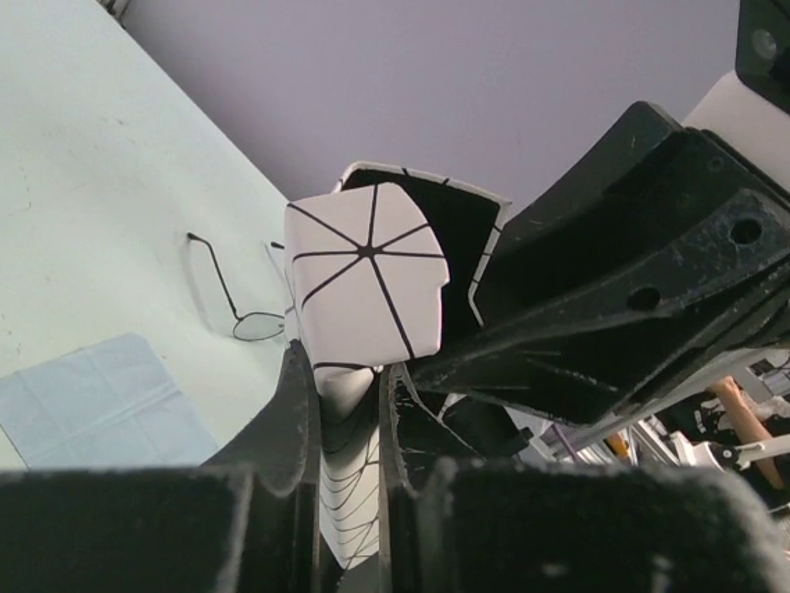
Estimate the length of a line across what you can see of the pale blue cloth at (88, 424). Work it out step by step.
Real size ~ 13.6 cm
Endpoints: (17, 449), (181, 392)
Apparent size = sqrt((181 - 17)**2 + (449 - 392)**2) = 174 px
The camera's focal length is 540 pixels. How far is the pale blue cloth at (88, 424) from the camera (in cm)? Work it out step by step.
Distance from the camera = focal length * real size / apparent size = 540 * 13.6 / 174 = 42.2 cm
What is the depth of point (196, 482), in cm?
3.4
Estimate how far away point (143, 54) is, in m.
0.787
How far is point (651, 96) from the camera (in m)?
0.694
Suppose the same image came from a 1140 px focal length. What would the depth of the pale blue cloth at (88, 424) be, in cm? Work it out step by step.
Distance from the camera = focal length * real size / apparent size = 1140 * 13.6 / 174 = 89.1 cm
